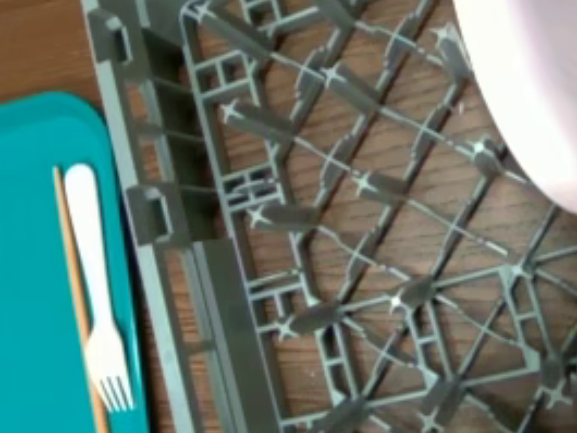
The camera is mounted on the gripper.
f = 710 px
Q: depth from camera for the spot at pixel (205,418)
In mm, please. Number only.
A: 358
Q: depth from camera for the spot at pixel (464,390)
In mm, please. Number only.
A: 372
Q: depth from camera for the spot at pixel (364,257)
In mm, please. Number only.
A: 394
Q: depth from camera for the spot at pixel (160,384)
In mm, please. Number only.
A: 443
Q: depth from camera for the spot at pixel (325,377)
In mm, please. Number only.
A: 393
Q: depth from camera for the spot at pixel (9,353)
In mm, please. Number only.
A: 482
